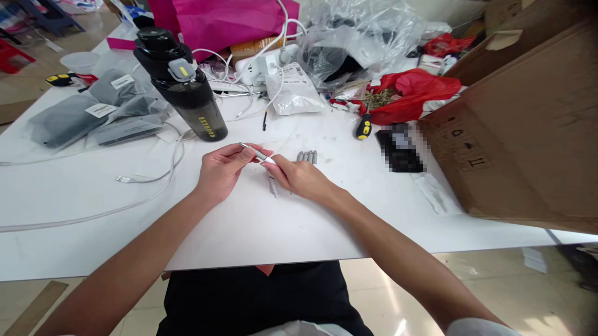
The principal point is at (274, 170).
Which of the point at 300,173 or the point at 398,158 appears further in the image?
the point at 398,158

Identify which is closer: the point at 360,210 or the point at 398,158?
the point at 360,210

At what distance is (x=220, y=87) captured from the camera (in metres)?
0.450

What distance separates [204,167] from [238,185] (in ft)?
0.312

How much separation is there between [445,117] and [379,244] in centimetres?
44.9

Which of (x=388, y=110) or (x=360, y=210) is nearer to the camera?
(x=360, y=210)

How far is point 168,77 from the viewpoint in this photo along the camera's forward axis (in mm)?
209

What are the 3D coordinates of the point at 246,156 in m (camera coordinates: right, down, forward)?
(-0.044, -0.029, 0.233)

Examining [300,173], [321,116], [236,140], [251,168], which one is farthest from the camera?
[321,116]

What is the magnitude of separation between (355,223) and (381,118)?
39.0cm

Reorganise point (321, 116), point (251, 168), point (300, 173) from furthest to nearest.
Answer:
point (321, 116) → point (251, 168) → point (300, 173)

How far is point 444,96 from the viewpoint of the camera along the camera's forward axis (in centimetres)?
31.6

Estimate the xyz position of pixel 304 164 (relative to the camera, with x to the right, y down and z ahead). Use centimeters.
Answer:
(5.2, -1.2, 24.6)

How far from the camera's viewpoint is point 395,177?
35.8cm

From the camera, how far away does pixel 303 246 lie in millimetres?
270

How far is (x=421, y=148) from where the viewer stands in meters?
0.391

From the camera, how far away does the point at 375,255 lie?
0.811 ft

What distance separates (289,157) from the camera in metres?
0.362

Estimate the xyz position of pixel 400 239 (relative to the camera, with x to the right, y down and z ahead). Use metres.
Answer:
(0.204, 0.149, 0.236)

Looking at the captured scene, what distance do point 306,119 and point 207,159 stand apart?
1.064 feet

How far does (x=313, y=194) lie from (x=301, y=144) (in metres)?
0.199

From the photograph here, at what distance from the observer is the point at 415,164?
38.4 cm

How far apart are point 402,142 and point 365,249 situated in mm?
345
